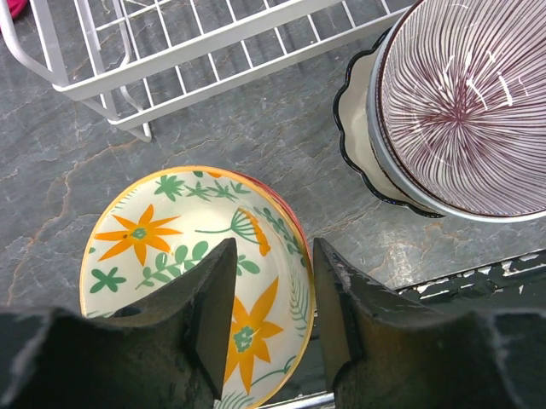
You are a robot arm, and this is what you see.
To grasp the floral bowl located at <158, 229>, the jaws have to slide left.
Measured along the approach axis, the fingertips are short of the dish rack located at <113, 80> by 0.091 m.
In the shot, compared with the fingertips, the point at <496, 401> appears lower.
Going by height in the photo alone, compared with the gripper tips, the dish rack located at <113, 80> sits higher.
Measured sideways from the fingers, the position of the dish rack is 0.089 m to the left.
